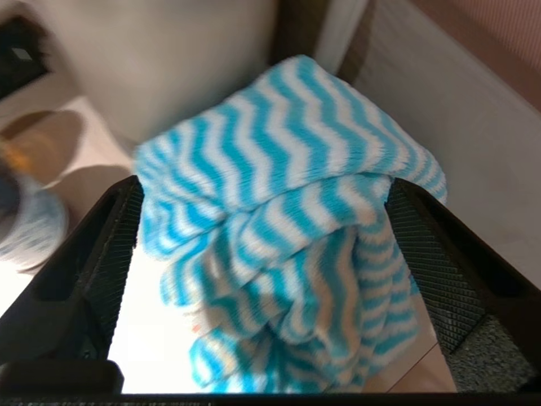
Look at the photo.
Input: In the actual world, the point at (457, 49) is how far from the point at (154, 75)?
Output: About 15.0 cm.
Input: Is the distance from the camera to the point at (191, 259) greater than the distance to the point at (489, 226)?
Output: No.
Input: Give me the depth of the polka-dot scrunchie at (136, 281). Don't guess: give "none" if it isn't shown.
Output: none
